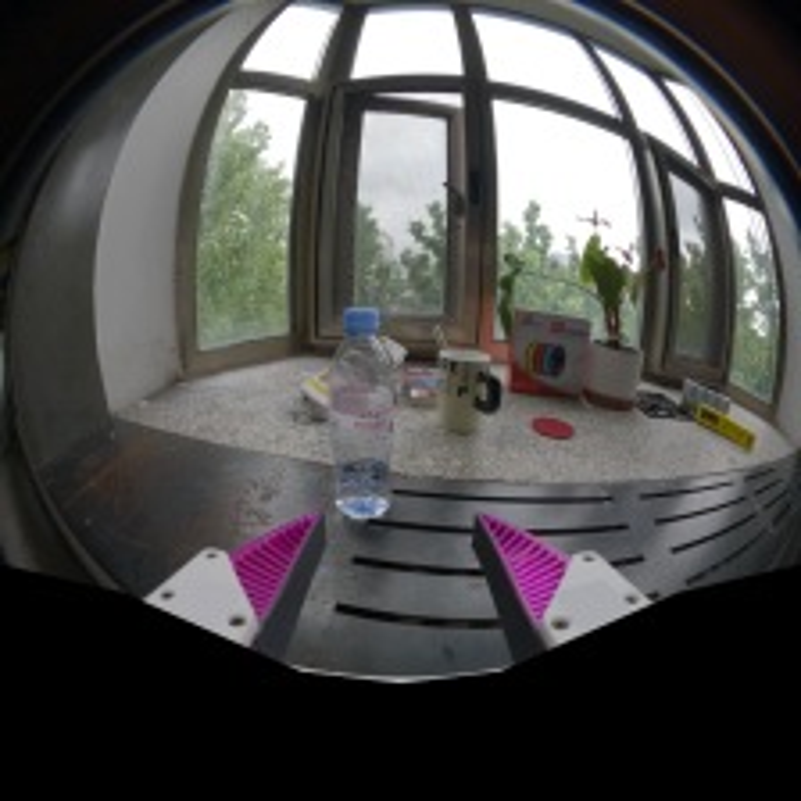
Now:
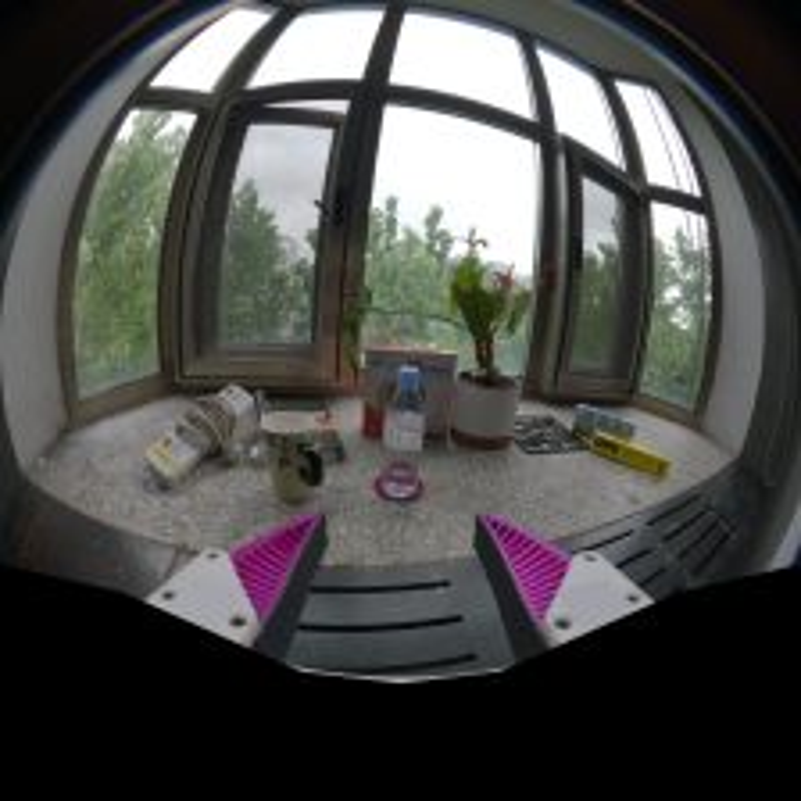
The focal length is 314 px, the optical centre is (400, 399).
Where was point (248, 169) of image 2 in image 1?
[370, 152]
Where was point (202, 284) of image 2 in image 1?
[338, 252]
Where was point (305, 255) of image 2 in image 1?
[441, 231]
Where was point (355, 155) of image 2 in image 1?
[480, 142]
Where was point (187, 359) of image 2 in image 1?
[323, 320]
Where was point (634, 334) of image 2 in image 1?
[724, 324]
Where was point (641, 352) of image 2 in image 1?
[730, 343]
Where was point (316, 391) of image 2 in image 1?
hidden
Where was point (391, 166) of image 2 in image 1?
[510, 154]
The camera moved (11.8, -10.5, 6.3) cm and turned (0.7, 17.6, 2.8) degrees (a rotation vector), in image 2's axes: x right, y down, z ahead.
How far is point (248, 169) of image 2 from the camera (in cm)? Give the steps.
Same point in image 1: (370, 152)
Lens distortion: too large to triangulate
Estimated depth ~ 72.9 cm
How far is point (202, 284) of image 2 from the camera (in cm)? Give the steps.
Same point in image 1: (338, 252)
Lens distortion: too large to triangulate
Estimated depth ~ 81.0 cm
